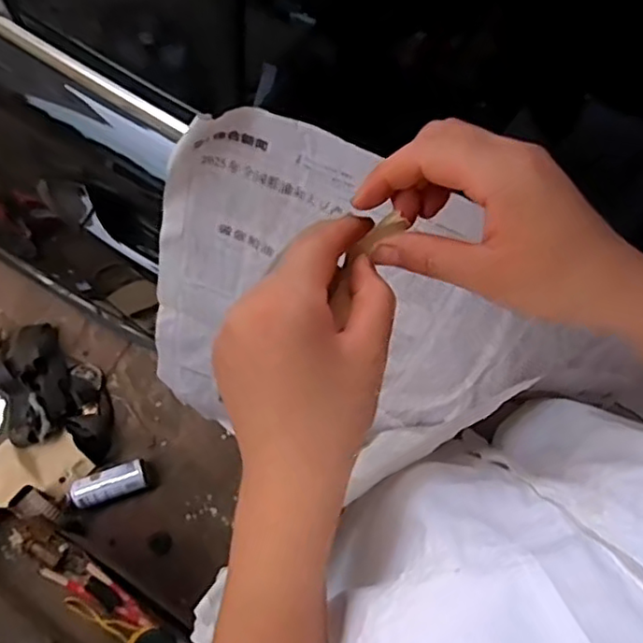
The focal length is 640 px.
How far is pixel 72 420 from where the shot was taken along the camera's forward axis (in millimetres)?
1433

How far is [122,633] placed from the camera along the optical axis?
97.3cm

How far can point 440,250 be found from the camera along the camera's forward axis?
302 millimetres

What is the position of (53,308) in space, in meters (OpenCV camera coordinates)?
(-0.666, -0.031, 1.592)

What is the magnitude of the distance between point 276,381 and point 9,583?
908 mm

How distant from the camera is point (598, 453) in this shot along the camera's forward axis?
13.39 inches

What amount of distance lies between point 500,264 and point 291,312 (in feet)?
0.330

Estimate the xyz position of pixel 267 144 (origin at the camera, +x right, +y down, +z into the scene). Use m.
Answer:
(-0.039, -0.128, 0.460)

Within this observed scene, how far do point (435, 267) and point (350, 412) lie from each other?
0.267 feet

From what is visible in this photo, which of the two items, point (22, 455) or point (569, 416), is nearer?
point (569, 416)

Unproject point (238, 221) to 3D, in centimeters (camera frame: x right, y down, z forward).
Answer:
(-6.8, -8.1, 52.2)

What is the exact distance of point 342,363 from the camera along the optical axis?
0.929 ft

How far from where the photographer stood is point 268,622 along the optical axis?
0.934ft

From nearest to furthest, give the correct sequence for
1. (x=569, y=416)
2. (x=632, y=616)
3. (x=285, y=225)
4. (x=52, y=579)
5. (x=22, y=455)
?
(x=632, y=616) → (x=569, y=416) → (x=285, y=225) → (x=52, y=579) → (x=22, y=455)

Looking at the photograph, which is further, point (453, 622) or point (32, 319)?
point (32, 319)

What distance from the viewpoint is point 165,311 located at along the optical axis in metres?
0.647

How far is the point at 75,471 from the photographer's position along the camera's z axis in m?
1.423

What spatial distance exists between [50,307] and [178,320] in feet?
3.549

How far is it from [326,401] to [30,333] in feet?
4.673

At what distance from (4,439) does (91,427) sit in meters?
0.210

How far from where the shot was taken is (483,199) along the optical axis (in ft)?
0.949

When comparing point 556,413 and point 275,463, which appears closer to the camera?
point 275,463

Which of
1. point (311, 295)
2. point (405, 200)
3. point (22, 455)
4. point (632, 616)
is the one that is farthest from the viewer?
point (22, 455)
